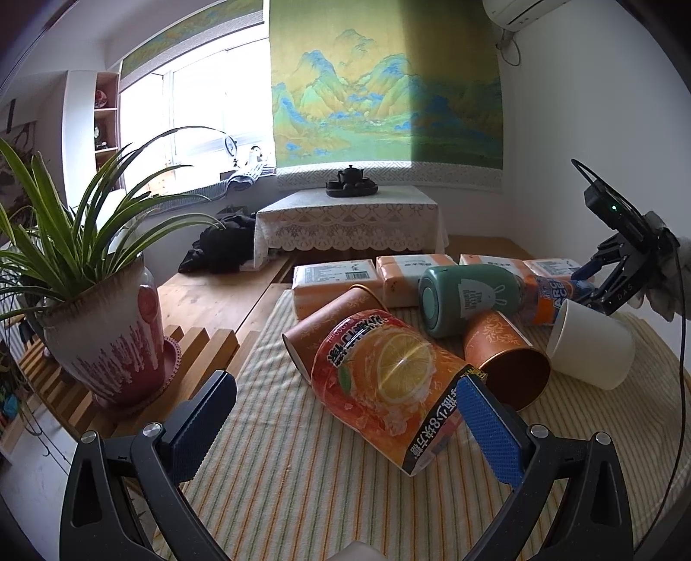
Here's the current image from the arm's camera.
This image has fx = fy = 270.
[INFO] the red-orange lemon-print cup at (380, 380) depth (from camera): 143 mm
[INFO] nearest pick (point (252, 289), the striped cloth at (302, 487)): the striped cloth at (302, 487)
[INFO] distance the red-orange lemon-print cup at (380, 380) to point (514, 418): 83 mm
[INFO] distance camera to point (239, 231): 1210 mm
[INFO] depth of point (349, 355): 158 mm
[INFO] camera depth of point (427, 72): 1142 mm
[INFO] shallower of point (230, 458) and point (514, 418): point (514, 418)
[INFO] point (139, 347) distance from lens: 200 mm
